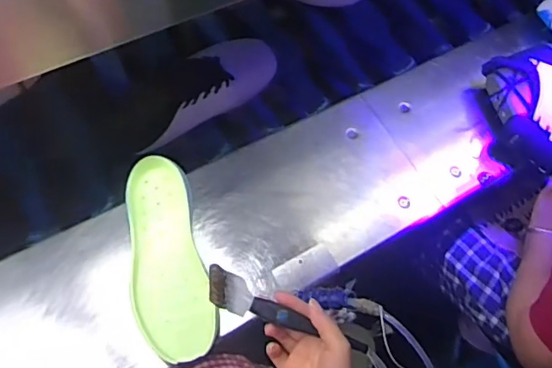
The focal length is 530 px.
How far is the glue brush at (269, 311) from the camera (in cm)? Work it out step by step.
Edges: (208, 269), (367, 353)
Real span across the view ≈ 17.7 cm
Span in the image = √((367 - 208)² + (353 - 269)²) = 180 px
Depth = focal length × real span / span in the image = 530 × 17.7 / 180 = 52.1 cm
